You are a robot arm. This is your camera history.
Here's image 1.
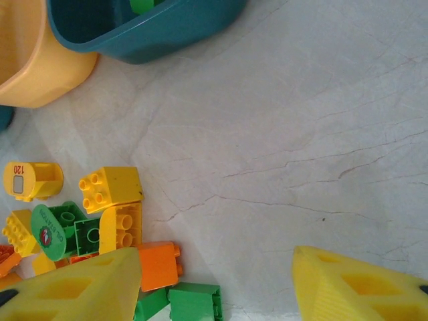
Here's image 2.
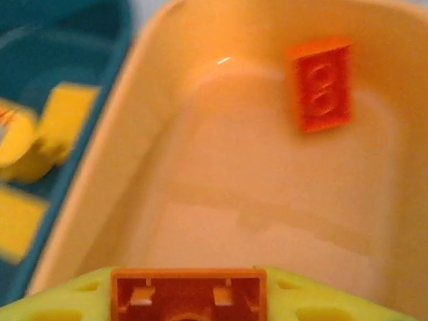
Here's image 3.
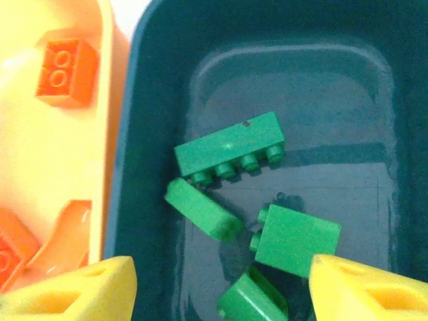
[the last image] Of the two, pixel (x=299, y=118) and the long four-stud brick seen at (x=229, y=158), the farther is pixel (x=299, y=118).
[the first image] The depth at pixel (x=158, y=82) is 9.4 inches.
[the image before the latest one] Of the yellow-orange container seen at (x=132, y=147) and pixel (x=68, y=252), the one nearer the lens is pixel (x=68, y=252).
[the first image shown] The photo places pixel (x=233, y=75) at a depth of 8.0 inches.
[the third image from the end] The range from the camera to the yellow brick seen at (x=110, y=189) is 8.3 inches.
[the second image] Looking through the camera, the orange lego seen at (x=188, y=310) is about 2.8 inches away.
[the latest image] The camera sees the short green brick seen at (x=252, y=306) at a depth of 6.1 inches.
